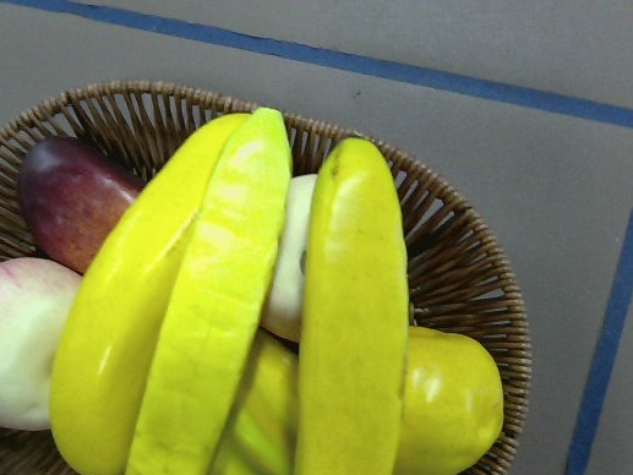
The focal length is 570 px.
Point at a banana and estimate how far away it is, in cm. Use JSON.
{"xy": [108, 339], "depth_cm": 22.1}
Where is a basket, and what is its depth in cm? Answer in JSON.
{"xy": [137, 121], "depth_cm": 30.4}
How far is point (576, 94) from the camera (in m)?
0.301
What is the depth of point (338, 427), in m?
0.196
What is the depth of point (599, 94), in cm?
29.9
